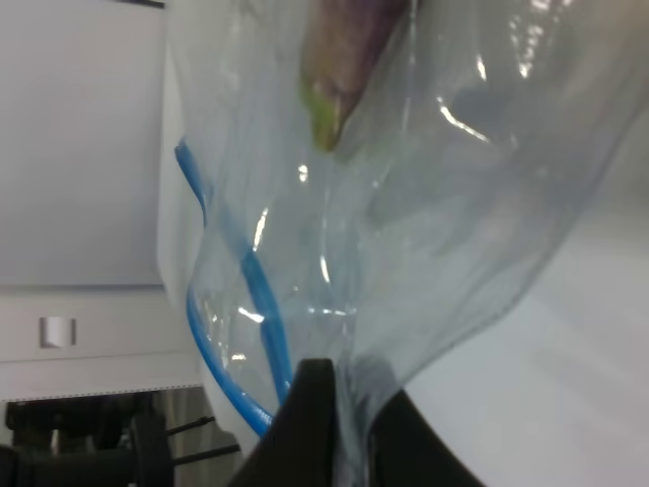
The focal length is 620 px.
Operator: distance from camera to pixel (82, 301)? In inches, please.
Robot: 53.1 inches
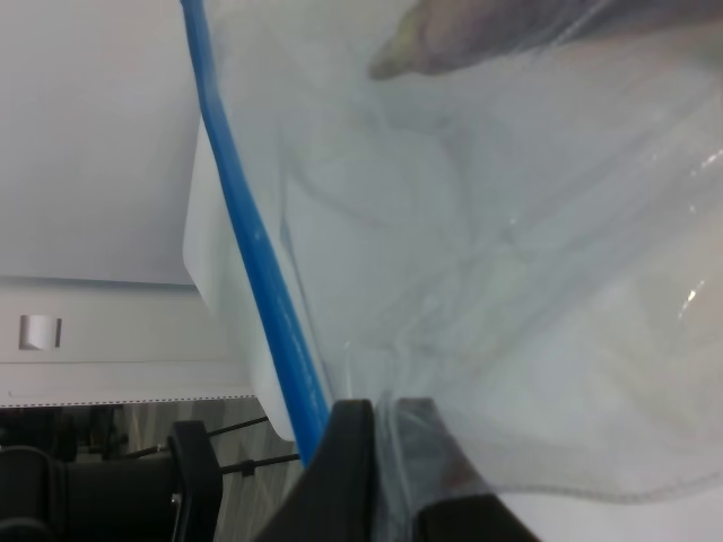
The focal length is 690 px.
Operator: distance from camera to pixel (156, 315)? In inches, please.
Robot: 54.7 inches
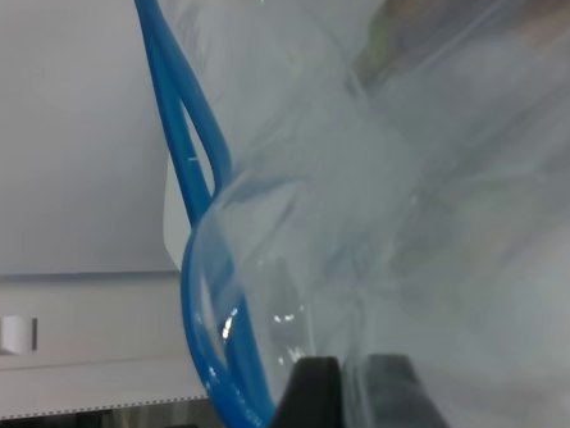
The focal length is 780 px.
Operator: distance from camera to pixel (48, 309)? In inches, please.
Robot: 55.4 inches
